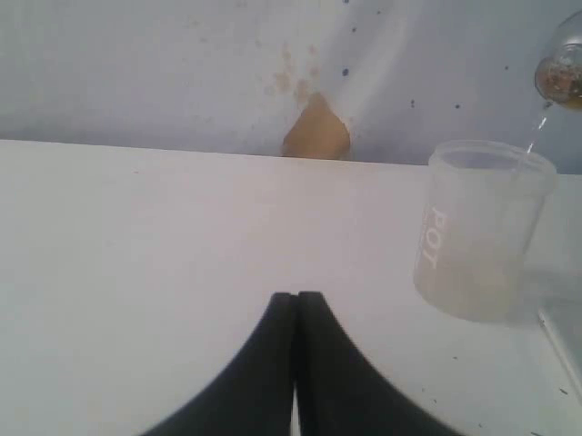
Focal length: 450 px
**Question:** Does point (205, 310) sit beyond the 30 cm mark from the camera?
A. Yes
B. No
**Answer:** A. Yes

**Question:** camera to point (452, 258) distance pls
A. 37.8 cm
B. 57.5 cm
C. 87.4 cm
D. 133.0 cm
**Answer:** A. 37.8 cm

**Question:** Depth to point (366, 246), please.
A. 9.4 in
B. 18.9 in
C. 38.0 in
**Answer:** B. 18.9 in

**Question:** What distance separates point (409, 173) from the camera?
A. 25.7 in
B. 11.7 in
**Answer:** A. 25.7 in

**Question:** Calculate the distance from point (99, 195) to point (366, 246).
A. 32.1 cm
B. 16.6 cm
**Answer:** A. 32.1 cm

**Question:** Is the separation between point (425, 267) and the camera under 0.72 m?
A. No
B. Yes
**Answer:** B. Yes

